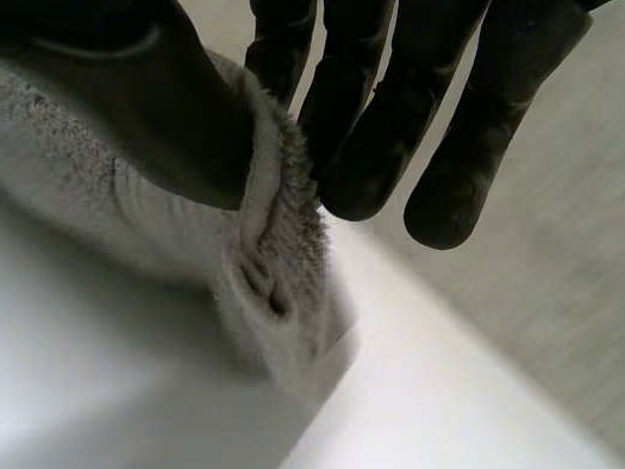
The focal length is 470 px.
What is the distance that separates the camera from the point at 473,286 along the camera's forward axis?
65.9 centimetres

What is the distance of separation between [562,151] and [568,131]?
25mm

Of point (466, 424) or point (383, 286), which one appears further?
point (383, 286)

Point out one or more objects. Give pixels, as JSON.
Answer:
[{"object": "table", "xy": [452, 444]}, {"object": "towel", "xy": [275, 267]}]

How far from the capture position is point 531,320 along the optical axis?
62.9 centimetres

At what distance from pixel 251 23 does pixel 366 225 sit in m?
0.389

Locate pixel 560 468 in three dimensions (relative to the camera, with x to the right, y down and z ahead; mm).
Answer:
(245, 232, 463)

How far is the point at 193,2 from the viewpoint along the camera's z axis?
2.730 feet

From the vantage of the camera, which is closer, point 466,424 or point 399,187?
point 466,424

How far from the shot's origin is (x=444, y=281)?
676 millimetres

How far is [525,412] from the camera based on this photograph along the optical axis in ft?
1.735

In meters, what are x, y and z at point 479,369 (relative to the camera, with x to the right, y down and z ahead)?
(0.194, 0.158, 0.549)

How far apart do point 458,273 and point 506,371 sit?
14.3cm

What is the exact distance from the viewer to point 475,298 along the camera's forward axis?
25.92 inches

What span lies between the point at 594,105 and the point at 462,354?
34.0 centimetres

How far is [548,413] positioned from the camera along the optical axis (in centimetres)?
58.0

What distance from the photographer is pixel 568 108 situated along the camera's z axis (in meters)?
0.593
